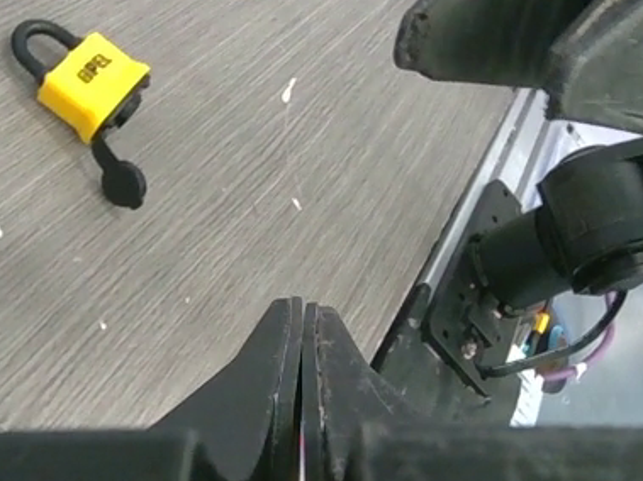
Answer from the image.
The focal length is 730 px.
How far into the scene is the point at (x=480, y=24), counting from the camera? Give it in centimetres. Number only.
18.2
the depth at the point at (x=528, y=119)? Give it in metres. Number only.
0.728
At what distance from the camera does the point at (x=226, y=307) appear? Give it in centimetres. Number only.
38.6
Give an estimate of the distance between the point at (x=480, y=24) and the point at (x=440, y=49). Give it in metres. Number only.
0.016
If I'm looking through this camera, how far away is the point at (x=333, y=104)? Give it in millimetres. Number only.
525
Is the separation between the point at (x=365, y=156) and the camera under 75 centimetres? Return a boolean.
true
